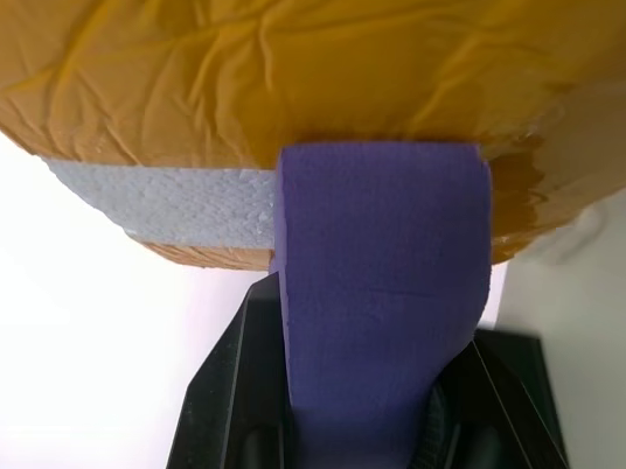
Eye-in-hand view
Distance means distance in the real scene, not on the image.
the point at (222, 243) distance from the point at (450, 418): 0.051 meters
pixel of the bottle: not in frame
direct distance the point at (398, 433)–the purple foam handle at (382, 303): 0.023 meters
